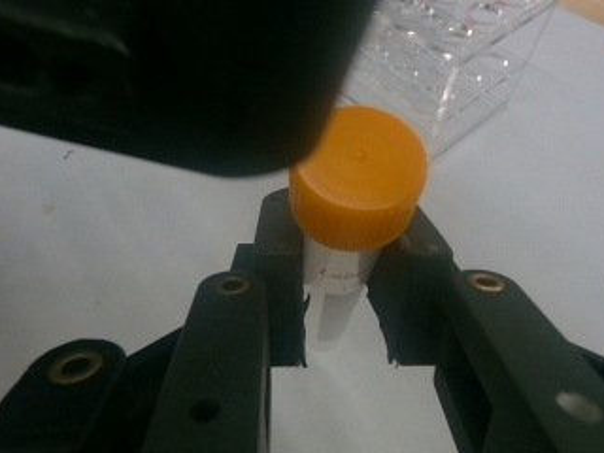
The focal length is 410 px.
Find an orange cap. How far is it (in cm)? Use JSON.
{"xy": [357, 184], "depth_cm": 6.5}
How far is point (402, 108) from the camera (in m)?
0.24
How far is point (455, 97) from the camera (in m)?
0.26
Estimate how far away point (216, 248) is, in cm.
21.3
